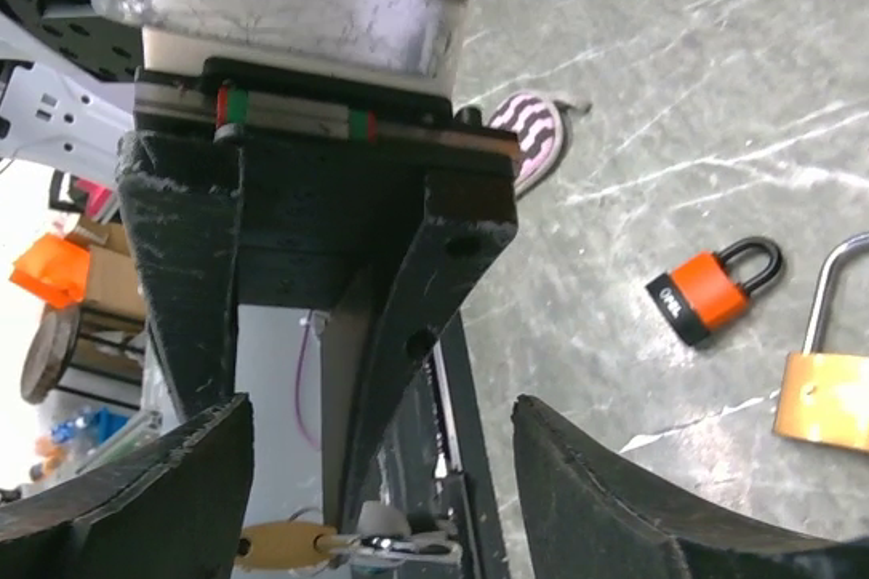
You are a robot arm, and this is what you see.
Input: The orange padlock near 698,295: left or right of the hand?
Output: The orange padlock near 698,295? right.
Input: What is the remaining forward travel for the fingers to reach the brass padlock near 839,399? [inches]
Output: 3.6 in more.
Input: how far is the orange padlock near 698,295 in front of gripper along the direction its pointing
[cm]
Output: Approximately 17.1 cm.
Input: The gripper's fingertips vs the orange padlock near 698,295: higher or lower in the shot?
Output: In the shot, the gripper's fingertips appear lower than the orange padlock near 698,295.
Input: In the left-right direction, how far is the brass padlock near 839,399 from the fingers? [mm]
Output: 218 mm to the right to line up with the brass padlock near 839,399.
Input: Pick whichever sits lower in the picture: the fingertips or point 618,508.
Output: Point 618,508 is lower in the picture.
